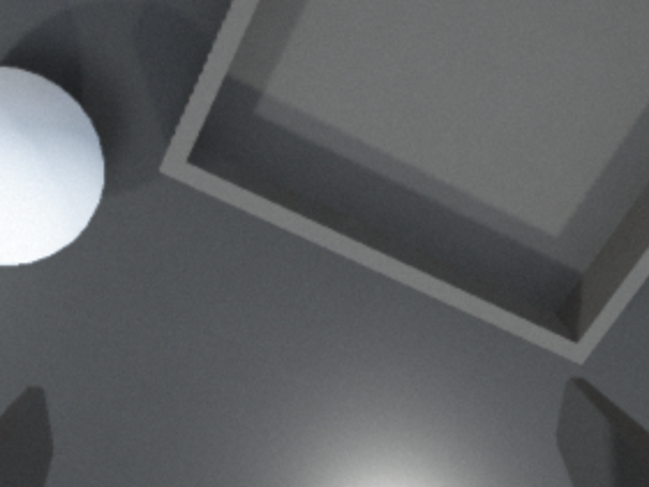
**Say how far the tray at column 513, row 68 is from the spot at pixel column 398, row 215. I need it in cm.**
Roughly 7.0 centimetres.

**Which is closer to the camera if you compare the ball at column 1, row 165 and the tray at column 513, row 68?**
The ball.

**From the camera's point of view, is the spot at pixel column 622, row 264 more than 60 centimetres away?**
No.

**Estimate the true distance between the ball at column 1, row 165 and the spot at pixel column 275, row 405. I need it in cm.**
Roughly 16.8 centimetres.

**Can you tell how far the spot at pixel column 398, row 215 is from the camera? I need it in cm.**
Roughly 32.8 centimetres.

